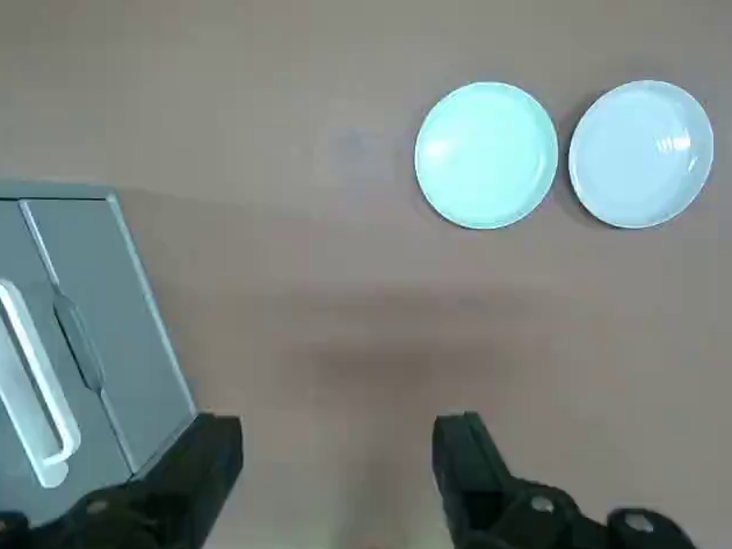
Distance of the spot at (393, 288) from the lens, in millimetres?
622
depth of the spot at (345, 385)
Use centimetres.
64.4
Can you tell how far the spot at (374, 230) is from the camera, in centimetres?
61.0
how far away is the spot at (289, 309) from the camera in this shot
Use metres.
0.629
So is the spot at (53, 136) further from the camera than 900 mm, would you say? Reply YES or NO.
NO
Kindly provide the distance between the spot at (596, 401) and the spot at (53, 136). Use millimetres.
838
